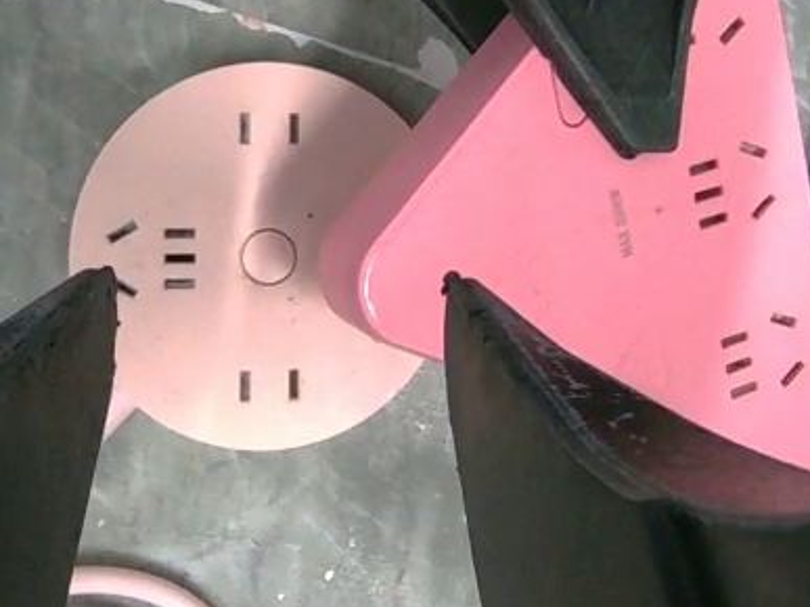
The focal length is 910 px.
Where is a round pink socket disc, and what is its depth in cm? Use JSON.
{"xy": [229, 170], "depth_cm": 23.0}
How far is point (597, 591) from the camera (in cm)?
6.7
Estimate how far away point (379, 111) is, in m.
0.237
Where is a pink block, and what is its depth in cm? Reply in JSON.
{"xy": [647, 250], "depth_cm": 20.2}
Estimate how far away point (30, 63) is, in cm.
25.0
